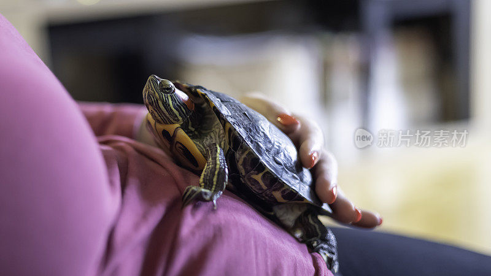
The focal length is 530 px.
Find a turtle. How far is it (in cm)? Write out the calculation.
Location: (237, 157)
Edge pixels: (146, 82), (338, 262)
Size in pixels = √((338 - 146)² + (262 - 82)²) = 263 px
True size ≈ 19.0 cm
Depth = focal length × true size / size in pixels = 530 × 19.0 / 263 = 38.3 cm
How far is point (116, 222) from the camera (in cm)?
30.6
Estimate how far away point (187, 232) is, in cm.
31.3
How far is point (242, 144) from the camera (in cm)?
36.5
